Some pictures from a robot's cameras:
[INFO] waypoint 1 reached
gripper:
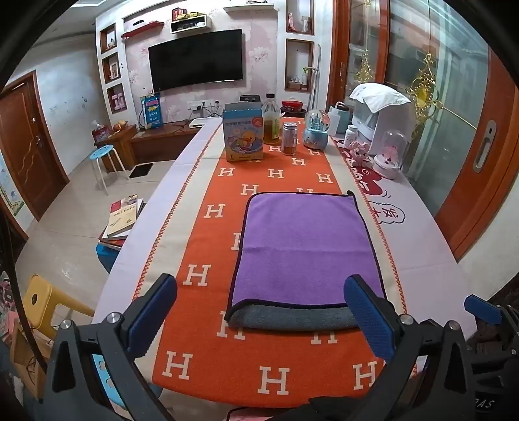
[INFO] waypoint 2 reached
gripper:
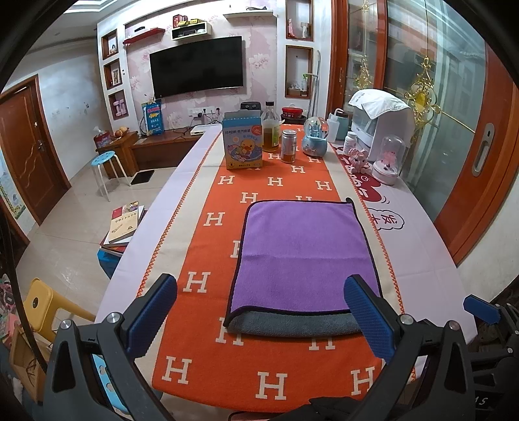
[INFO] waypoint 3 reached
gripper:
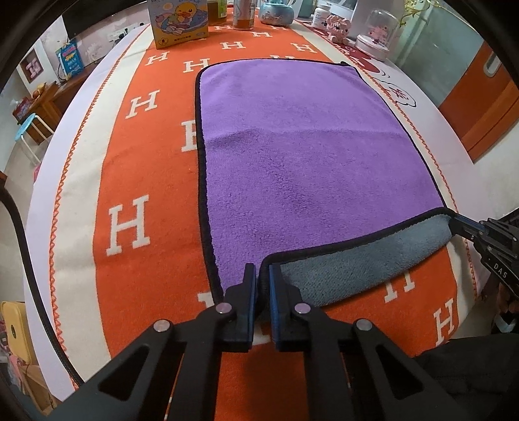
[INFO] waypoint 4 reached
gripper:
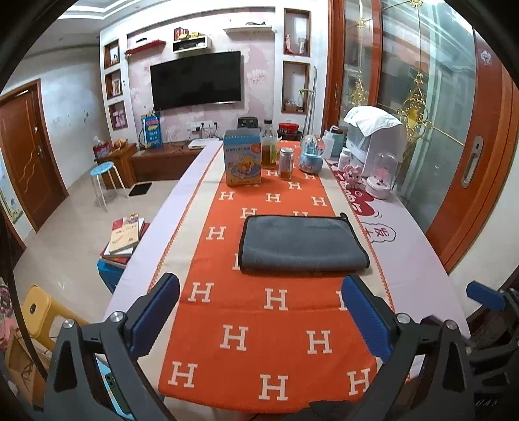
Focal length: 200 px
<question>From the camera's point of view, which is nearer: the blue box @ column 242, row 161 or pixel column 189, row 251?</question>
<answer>pixel column 189, row 251</answer>
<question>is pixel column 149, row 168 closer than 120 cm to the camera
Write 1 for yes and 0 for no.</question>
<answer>0</answer>
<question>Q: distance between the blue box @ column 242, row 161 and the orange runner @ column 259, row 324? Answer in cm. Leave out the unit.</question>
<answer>50.0</answer>
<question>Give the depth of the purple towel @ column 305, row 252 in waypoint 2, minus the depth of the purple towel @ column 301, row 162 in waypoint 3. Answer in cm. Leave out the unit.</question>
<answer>22.8</answer>
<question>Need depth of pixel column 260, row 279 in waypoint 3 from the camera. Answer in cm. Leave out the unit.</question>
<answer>11.3</answer>
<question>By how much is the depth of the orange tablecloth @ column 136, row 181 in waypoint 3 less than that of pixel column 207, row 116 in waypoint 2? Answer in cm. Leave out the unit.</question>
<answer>200.8</answer>
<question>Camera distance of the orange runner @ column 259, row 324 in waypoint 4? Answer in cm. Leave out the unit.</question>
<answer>32.9</answer>
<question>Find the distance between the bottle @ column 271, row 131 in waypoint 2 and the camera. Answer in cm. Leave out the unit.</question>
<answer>69.6</answer>
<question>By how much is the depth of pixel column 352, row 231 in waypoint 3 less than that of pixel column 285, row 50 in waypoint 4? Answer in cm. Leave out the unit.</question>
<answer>138.6</answer>
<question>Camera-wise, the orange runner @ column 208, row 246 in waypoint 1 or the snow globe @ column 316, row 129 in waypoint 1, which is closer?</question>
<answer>orange runner</answer>
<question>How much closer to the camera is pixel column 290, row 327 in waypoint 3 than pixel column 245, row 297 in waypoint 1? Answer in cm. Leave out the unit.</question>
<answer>25.6</answer>
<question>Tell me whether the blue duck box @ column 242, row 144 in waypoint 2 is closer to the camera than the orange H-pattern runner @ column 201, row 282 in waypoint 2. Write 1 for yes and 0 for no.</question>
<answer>0</answer>
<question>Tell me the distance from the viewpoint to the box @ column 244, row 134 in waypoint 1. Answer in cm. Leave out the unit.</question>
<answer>58.3</answer>
